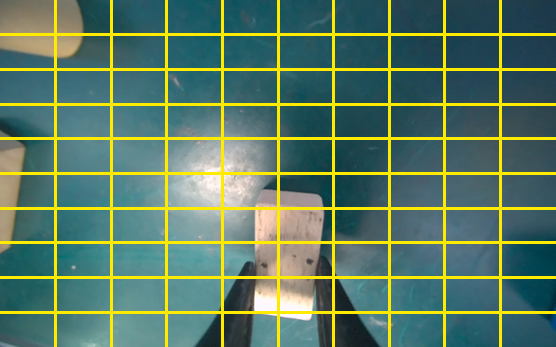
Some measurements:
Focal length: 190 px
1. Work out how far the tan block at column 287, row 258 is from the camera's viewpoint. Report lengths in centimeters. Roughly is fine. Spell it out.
eight centimetres
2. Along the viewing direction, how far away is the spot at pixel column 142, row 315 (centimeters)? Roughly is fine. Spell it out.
thirteen centimetres
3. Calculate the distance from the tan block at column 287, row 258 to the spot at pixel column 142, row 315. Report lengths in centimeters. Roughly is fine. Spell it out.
twelve centimetres
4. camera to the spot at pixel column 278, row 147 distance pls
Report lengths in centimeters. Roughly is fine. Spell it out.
nine centimetres
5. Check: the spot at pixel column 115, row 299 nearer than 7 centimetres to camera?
no
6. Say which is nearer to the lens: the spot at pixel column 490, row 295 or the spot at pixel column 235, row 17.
the spot at pixel column 235, row 17
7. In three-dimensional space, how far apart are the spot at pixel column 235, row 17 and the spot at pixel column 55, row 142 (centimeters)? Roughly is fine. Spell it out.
eleven centimetres
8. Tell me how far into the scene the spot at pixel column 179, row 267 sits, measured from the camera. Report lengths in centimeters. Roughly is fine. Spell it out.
twelve centimetres
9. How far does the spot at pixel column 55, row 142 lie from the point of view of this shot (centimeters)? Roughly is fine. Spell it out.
ten centimetres
